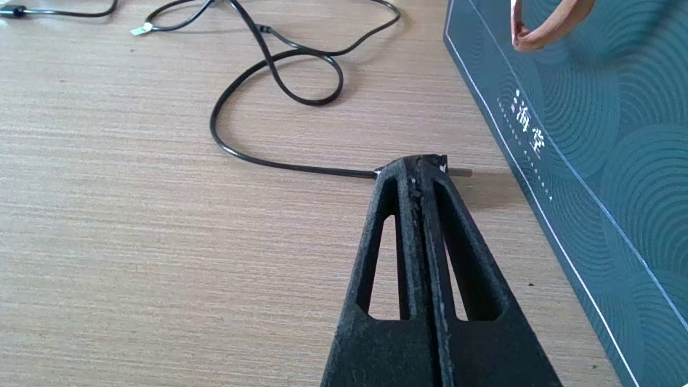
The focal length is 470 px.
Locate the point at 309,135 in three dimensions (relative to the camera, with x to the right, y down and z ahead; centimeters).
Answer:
(-2.3, -4.0, 32.4)

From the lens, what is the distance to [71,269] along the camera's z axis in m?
0.263

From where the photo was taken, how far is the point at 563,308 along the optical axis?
23.6 cm

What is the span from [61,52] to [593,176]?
41.6 centimetres

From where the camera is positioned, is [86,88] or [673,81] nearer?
[673,81]

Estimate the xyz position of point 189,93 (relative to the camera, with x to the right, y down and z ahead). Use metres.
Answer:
(-0.115, -0.075, 0.358)

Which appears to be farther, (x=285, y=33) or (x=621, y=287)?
(x=285, y=33)

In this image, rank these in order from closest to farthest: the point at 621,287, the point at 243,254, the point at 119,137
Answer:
1. the point at 621,287
2. the point at 243,254
3. the point at 119,137

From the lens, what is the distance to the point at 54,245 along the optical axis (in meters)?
0.275

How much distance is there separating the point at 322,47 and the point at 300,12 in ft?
0.195

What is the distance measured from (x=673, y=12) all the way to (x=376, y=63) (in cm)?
23.9

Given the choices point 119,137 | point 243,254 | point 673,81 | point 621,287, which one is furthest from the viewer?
point 119,137

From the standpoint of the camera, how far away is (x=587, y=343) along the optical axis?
0.224 m

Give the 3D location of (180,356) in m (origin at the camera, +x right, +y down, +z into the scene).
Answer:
(-0.077, 0.077, 0.226)

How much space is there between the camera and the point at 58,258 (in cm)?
26.8

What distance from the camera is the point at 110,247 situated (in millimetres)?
271

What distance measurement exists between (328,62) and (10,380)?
0.926ft

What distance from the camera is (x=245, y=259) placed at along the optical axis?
0.261 meters

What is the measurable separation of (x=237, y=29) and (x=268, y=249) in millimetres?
231

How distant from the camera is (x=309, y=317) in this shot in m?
0.235

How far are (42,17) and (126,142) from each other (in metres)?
0.214

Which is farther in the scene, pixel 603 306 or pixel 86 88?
pixel 86 88

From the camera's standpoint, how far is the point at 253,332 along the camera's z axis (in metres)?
0.232
